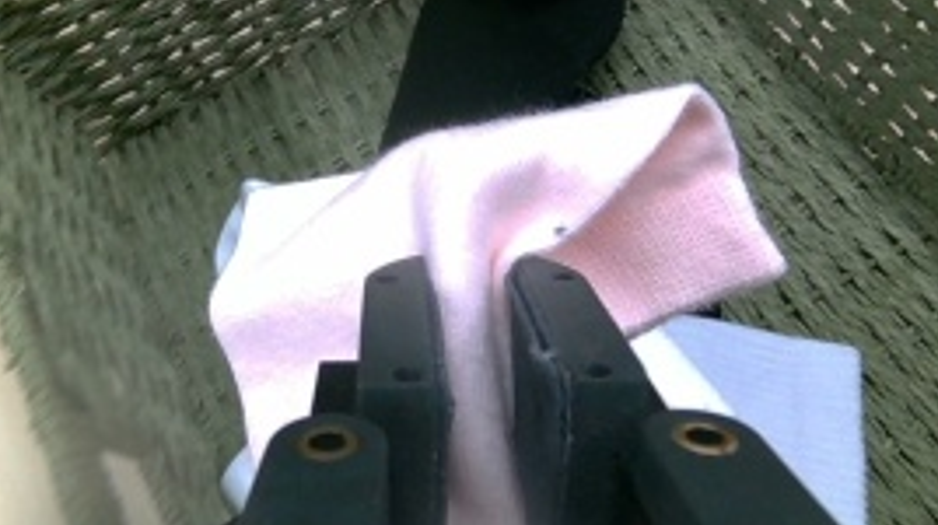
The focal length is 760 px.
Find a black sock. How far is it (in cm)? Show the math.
Location: (502, 29)
Endpoints: (406, 60), (623, 8)
Span in pixels = √((623 − 406)² + (60 − 8)²) = 223 px
Physical span ≈ 8.3 cm
Depth = focal length × physical span ÷ span in pixels = 760 × 8.3 ÷ 223 = 28.3 cm
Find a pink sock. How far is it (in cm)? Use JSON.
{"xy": [638, 208], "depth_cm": 12.4}
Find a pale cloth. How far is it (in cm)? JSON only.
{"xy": [796, 397], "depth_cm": 22.4}
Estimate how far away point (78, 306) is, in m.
0.201
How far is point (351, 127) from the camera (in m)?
0.296
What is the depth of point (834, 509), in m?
0.209
